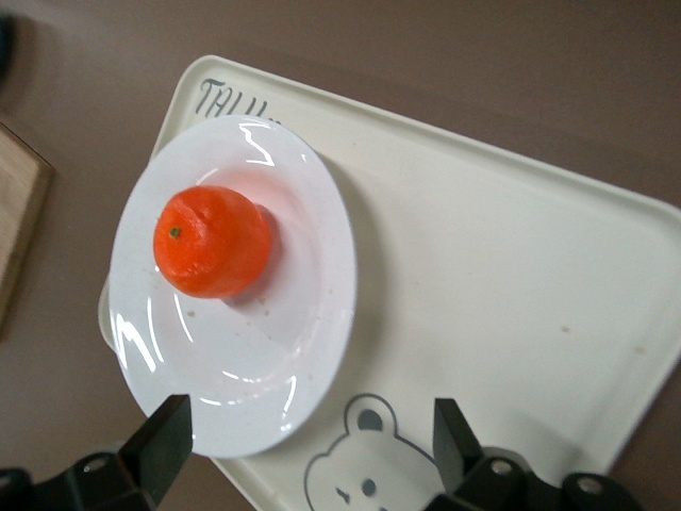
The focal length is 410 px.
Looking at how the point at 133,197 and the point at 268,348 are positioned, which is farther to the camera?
the point at 133,197

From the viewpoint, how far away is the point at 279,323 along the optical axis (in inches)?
10.46

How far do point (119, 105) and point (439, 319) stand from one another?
14.80 inches

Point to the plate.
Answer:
(298, 320)

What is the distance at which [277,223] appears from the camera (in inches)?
10.71

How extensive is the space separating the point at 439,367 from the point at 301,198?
0.413ft

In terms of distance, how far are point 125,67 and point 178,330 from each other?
11.02 inches

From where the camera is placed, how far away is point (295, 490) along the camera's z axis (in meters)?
0.264

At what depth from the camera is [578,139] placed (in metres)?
0.202

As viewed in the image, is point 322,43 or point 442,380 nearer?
point 442,380

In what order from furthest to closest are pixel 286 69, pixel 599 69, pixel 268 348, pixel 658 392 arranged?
1. pixel 286 69
2. pixel 268 348
3. pixel 599 69
4. pixel 658 392

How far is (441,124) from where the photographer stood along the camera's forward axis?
0.238 meters

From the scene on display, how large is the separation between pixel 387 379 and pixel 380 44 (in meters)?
0.209

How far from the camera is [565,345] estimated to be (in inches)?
7.65

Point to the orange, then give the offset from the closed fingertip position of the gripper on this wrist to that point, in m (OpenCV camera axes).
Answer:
(212, 241), offset (-0.064, -0.069, 0.072)

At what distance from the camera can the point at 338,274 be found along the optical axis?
8.90 inches

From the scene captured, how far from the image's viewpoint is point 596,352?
0.616 ft

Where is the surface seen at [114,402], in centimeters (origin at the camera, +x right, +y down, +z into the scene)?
(-20.8, 13.2, 37.0)

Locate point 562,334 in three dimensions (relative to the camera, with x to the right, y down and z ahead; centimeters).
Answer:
(10.5, 3.7, 19.6)
